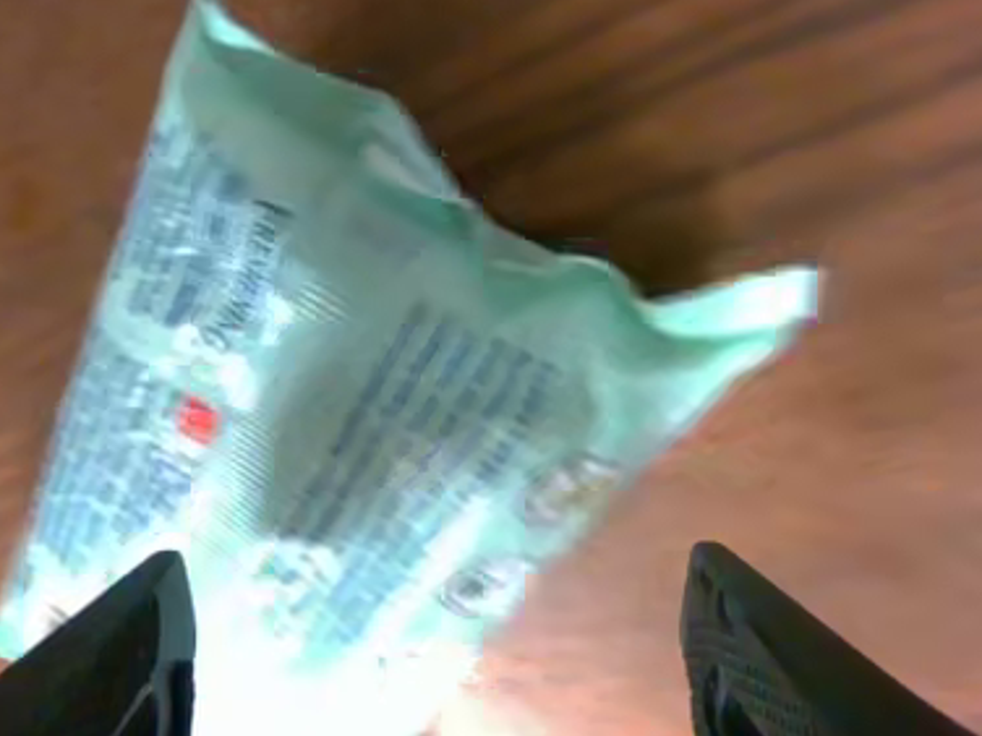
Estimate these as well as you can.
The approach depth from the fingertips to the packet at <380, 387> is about 1.0 cm.
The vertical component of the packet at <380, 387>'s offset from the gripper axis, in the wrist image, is 2.1 cm up.
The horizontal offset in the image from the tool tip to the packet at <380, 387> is 0.6 cm left.
